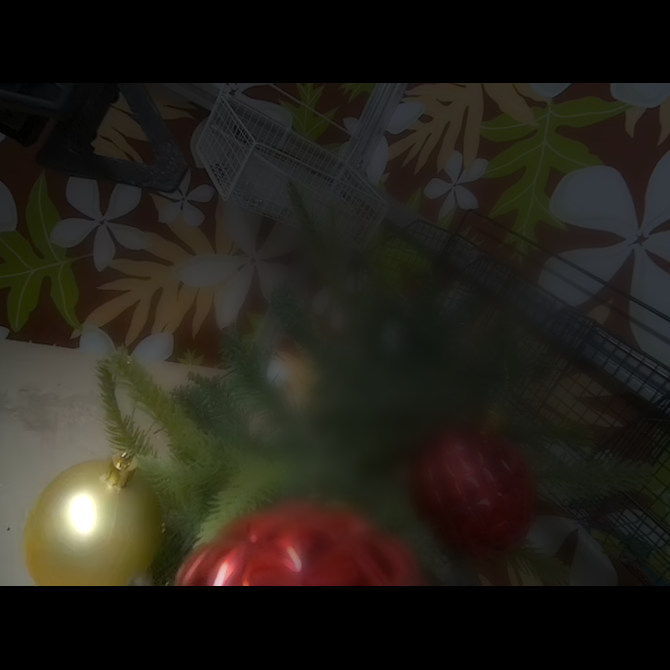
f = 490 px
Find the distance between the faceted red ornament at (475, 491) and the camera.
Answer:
About 20.6 centimeters
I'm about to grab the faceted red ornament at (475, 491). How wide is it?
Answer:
About 5.0 centimeters
